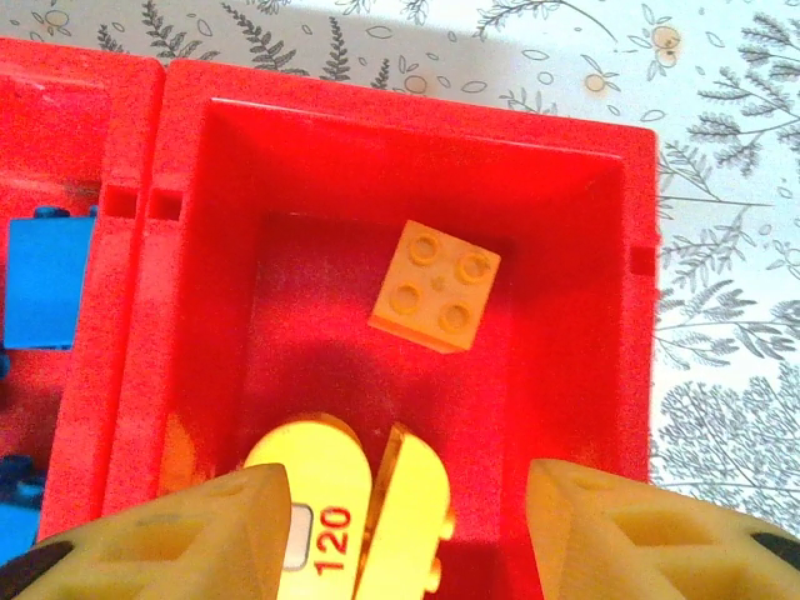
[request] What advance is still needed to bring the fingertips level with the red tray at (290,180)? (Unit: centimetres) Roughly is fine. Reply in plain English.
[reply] The axial distance from the jaws to the red tray at (290,180) is 8 centimetres.
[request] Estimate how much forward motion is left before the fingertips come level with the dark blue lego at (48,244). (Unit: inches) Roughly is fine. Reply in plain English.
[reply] In the pointing direction, the distance still to close between the jaws and the dark blue lego at (48,244) is 3 inches.
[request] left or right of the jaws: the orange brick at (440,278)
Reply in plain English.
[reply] With the gripper as reference, the orange brick at (440,278) sits to the right.
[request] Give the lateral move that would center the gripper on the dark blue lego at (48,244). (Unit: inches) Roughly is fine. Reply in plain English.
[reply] Centering the tool tip on the dark blue lego at (48,244) calls for a sideways translation of 4 inches left.
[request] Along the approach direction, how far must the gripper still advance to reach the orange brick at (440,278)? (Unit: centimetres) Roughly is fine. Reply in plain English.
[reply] The approach-axis offset between the TCP and the orange brick at (440,278) is 7 centimetres.
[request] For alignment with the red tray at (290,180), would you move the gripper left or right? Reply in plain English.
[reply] For alignment with the red tray at (290,180), the direction of travel is left.
